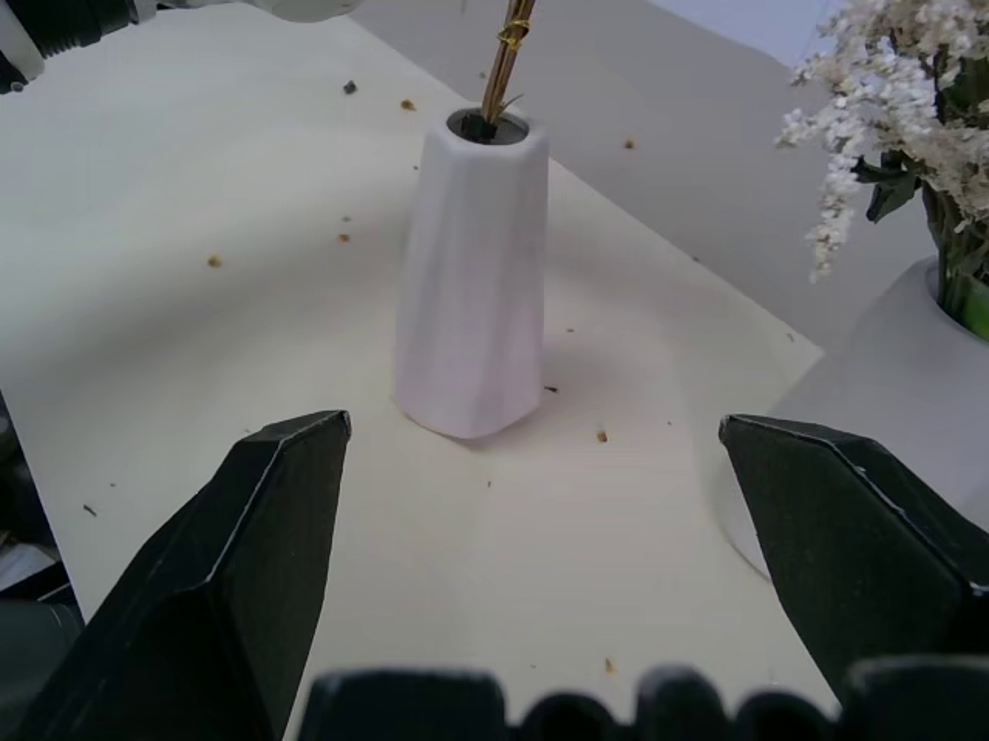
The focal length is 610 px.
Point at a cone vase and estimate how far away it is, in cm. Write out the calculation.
Position in the image: (472, 286)
Edges: (402, 273), (543, 277)
Size in the image = √((543 − 402)² + (277 − 273)²) = 141 px
Real size ≈ 6.0 cm
Depth = focal length × real size ÷ size in the image = 610 × 6.0 ÷ 141 = 26.0 cm
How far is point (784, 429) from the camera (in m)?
0.087
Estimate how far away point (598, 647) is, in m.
0.247
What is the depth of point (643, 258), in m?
0.436
